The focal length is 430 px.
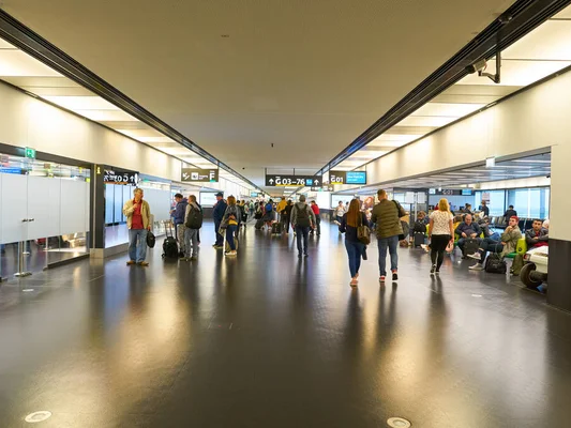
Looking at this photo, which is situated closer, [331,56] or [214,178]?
[331,56]

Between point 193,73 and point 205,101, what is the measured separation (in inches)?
70.3

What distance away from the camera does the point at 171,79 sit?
7187 mm

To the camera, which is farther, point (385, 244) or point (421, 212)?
point (421, 212)

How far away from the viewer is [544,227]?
31.8 ft

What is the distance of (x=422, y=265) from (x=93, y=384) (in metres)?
8.98

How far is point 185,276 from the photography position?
8901 mm

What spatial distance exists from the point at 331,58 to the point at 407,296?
4.04m

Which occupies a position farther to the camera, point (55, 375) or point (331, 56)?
point (331, 56)

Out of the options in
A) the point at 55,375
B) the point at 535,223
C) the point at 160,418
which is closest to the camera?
the point at 160,418

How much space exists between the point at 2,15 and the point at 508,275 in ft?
33.5

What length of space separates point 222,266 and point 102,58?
5603mm

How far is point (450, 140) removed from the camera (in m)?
11.7

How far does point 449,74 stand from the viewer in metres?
6.77

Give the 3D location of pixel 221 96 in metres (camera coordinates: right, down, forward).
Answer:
(-1.24, -2.27, 8.28)

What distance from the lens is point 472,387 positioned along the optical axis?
370 cm

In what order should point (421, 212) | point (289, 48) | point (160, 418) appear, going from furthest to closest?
point (421, 212)
point (289, 48)
point (160, 418)

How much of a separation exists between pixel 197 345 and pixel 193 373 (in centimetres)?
78

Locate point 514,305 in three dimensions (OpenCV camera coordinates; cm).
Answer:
(363, 145, 682)

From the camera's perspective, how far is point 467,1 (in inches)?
174

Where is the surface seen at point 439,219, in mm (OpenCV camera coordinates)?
(3258, 124, 9083)

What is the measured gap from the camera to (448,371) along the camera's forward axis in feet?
13.2

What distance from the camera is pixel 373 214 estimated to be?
832cm
